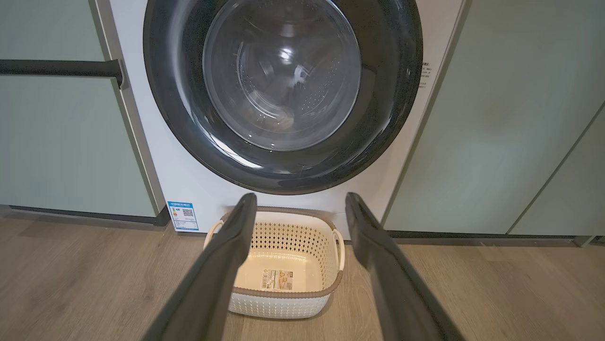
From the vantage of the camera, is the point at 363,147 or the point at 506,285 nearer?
the point at 363,147

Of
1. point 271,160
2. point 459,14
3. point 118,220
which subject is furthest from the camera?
point 118,220

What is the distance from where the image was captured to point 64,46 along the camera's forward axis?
39.7 cm

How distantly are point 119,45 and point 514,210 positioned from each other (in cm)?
104.3

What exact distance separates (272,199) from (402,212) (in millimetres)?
360

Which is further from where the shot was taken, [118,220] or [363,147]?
[118,220]

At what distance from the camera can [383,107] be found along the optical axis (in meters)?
0.42

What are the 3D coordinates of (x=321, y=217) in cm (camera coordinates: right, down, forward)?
(5.3, 13.8, 61.1)

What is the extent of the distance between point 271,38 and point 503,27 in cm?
40.6

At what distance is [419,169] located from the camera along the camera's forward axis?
0.55 meters

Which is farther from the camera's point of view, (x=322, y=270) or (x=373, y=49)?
(x=322, y=270)

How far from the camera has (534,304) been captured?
60.0 cm

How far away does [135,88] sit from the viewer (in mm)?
442

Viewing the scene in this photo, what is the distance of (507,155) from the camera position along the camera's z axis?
532 millimetres

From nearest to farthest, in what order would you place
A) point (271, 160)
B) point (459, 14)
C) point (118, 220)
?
point (459, 14)
point (271, 160)
point (118, 220)

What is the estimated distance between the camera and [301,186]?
1.686 feet

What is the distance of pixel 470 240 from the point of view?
77.5 centimetres

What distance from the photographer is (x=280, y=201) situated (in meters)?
0.61

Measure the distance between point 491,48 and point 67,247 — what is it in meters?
1.17

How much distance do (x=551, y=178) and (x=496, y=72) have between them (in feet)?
1.29

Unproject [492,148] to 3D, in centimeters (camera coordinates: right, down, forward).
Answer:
(44.1, -3.8, 52.0)

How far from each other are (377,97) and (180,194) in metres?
0.53

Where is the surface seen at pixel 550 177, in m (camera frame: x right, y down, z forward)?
(0.661, 0.034, 0.578)
